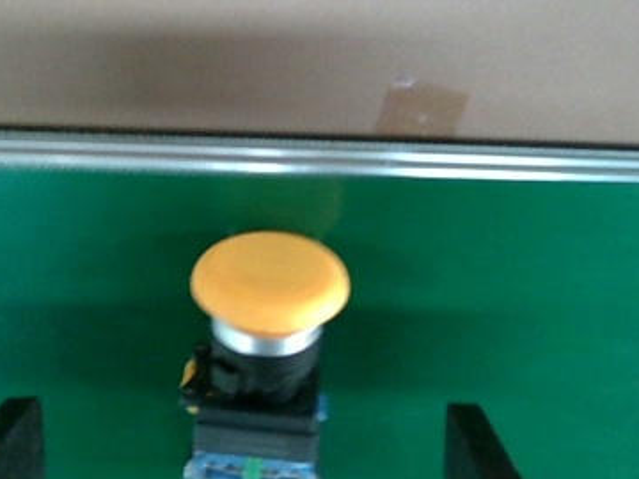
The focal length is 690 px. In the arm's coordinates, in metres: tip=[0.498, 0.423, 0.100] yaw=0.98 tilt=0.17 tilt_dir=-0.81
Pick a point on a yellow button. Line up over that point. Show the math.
Yellow button: pixel (268, 373)
Spot straight below the gripper: (258, 365)
Gap right in the image ≈ 0.003 m
Gap up in the image ≈ -0.003 m
Image right, in the arm's axes = (cos(yaw), sin(yaw)) = (cos(0.98), sin(0.98)) = (0.557, 0.830)
Image up, in the arm's axes = (-sin(yaw), cos(yaw)) = (-0.830, 0.557)
Move = gap right × image right + gap up × image up = 0.003 × (0.557, 0.830) + (-0.003) × (-0.830, 0.557) = (0.004, 0.001) m
Target = tip + move = (0.498, 0.423) + (0.004, 0.001) = (0.502, 0.424) m
Distance to move = √(0.004² + 0.001²) = 0.004 m
Lined up before the move (within 0.02 m)? 0.004 < 0.02, so yes
